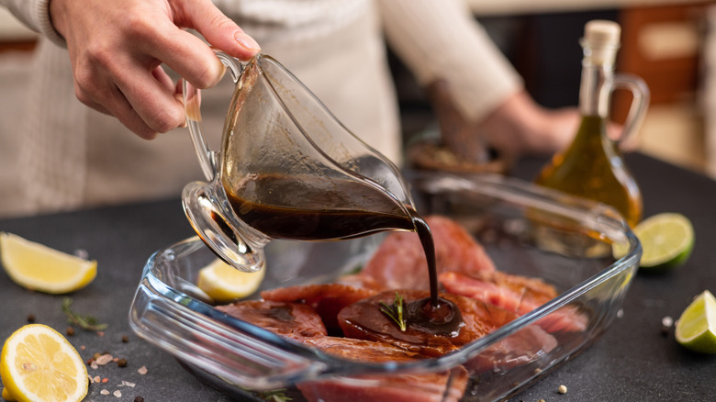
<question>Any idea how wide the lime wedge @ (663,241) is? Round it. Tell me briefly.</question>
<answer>5 centimeters wide.</answer>
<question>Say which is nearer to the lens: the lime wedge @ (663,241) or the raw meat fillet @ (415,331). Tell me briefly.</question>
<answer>The raw meat fillet is closer to the camera.</answer>
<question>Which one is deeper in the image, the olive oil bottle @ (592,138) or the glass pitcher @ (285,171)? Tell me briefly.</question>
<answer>The more distant is the olive oil bottle.</answer>
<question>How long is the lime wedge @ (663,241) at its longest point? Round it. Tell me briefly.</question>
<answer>7 centimeters, roughly.</answer>
